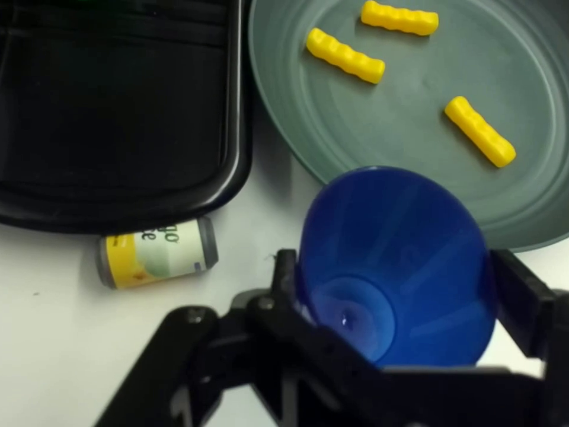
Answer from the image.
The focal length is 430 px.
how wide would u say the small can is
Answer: Maybe 25 mm.
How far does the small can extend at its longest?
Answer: 53 mm or so.
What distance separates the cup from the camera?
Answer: About 184 mm from the camera.
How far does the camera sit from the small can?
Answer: Looks like 203 mm.
